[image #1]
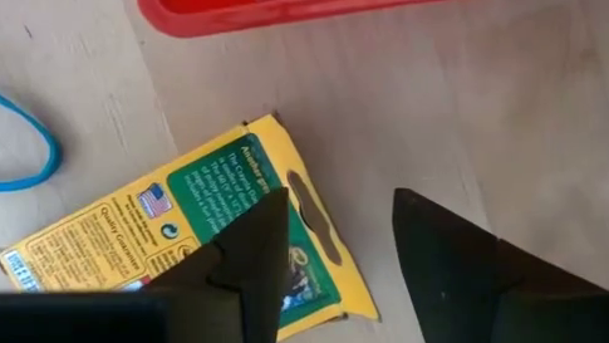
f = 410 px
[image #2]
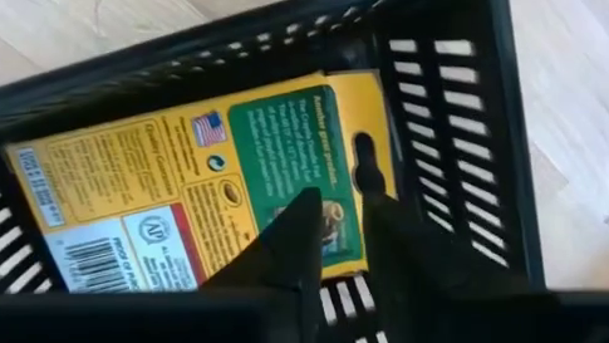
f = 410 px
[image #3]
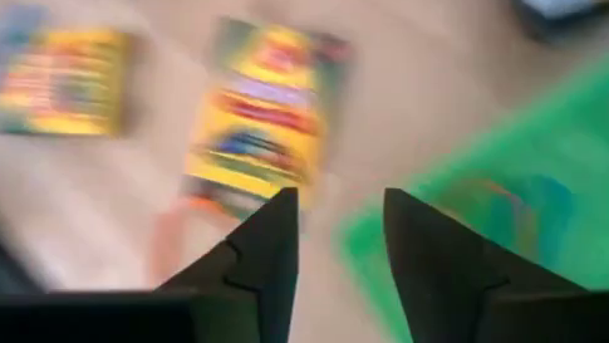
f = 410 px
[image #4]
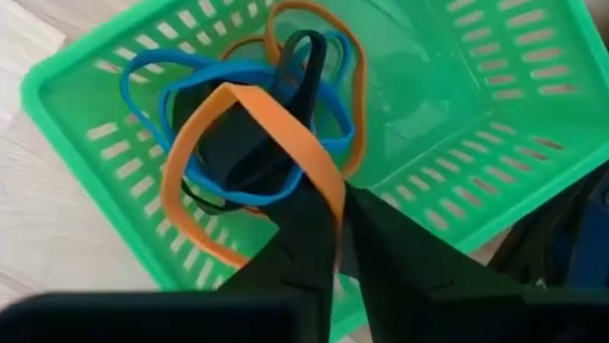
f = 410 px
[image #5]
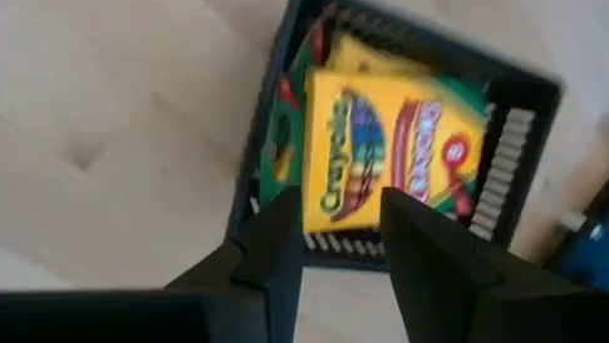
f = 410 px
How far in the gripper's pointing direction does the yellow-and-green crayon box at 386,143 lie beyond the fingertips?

~7.6 cm

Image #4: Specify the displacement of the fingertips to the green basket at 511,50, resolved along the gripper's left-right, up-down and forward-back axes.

Right 6.7 cm; up 3.2 cm; forward 6.1 cm

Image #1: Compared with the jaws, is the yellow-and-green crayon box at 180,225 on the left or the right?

Left

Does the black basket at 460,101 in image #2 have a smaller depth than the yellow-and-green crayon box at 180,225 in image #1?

Yes

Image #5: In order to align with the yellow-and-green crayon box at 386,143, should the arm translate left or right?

Right

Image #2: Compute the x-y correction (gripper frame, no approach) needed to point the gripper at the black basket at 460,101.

Right 3.0 cm; up 2.6 cm

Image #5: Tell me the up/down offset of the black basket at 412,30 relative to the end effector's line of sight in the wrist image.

Up 3.6 cm

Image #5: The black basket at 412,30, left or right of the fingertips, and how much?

Right 3.4 cm

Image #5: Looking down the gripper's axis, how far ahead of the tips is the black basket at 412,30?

~8.3 cm

